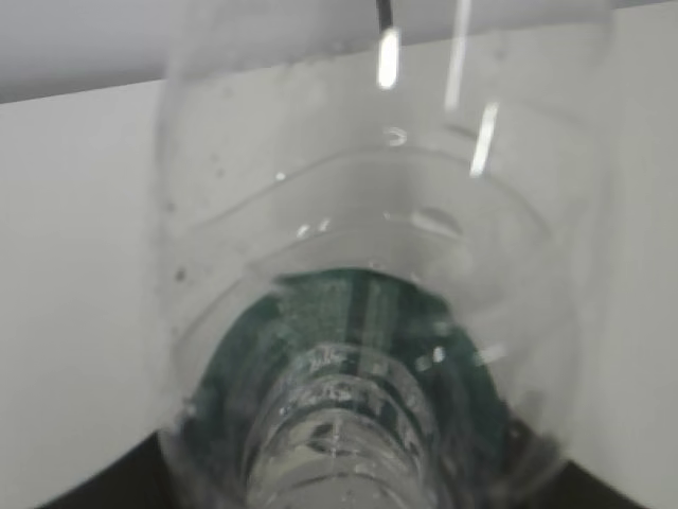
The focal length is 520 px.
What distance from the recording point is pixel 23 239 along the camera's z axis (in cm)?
29.5

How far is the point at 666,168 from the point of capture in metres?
0.248

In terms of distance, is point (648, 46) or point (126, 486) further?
point (648, 46)

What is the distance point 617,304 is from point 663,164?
80 millimetres

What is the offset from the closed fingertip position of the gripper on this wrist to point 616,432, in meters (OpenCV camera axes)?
(0.099, 0.039, 0.071)

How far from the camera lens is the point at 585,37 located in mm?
299

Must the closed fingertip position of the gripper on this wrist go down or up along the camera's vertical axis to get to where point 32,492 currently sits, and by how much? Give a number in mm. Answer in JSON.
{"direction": "down", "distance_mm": 74}

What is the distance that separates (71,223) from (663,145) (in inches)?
12.32

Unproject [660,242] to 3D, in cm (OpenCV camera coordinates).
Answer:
(14.0, 0.2, 22.8)

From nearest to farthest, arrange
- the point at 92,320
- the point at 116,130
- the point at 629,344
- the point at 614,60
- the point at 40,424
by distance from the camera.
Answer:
the point at 629,344 → the point at 40,424 → the point at 92,320 → the point at 614,60 → the point at 116,130

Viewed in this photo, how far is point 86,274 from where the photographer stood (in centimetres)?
27.4

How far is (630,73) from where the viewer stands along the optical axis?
0.282m

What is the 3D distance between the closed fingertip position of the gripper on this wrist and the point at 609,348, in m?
0.137

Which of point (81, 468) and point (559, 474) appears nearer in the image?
point (559, 474)

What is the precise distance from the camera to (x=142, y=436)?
22.2 cm

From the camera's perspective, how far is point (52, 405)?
0.778 feet

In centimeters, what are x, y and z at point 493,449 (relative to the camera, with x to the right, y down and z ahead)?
(2.4, 3.3, 8.1)

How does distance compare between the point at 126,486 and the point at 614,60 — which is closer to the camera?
the point at 126,486

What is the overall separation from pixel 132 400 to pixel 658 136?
0.277 metres

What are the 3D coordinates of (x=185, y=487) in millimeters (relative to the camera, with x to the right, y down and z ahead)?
(-20, 32, 68)

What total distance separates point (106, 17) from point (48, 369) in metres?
0.199

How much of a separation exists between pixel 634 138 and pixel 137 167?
0.888ft

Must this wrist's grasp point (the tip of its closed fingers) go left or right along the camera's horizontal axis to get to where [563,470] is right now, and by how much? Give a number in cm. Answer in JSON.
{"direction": "right", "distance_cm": 3.1}

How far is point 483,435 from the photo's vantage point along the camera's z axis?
85 mm

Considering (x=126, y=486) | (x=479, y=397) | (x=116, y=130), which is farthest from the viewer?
(x=116, y=130)

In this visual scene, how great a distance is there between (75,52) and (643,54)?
334 millimetres

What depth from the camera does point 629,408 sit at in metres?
0.195
